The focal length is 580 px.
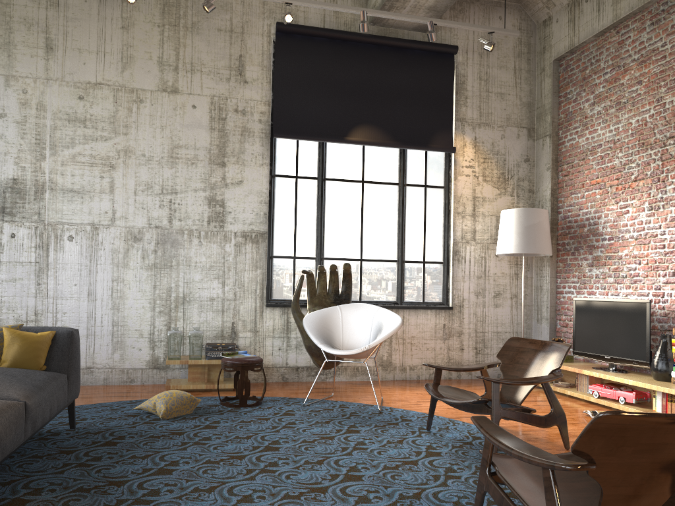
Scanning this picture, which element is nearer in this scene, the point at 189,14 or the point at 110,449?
the point at 110,449

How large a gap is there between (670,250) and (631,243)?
1.81ft

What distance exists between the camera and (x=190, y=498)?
10.6 feet

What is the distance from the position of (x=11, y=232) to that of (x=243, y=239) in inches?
102

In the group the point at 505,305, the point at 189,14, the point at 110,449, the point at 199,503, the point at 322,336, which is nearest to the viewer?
the point at 199,503

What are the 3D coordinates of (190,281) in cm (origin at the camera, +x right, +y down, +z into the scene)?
(-178, 11, 706)

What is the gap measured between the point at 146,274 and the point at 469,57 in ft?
17.0

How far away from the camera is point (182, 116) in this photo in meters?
7.08

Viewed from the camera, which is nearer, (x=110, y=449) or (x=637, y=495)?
(x=637, y=495)

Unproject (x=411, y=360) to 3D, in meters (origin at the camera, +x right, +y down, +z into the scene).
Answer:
(0.98, 1.17, 7.73)

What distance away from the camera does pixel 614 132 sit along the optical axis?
6897mm

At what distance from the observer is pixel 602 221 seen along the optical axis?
7.04 metres

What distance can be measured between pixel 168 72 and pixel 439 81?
352 centimetres

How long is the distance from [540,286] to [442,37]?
144 inches

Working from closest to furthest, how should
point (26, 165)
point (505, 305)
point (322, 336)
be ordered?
point (322, 336), point (26, 165), point (505, 305)

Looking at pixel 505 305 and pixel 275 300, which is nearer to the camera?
pixel 275 300

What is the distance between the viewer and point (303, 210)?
7.53 meters

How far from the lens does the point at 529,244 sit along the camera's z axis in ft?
23.6

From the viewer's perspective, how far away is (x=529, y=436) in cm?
483

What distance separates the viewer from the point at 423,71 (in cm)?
782

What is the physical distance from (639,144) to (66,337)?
6076mm

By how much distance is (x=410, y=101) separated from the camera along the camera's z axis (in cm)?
778

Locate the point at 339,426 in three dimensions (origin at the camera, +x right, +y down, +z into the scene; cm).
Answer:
(2, 133, 500)
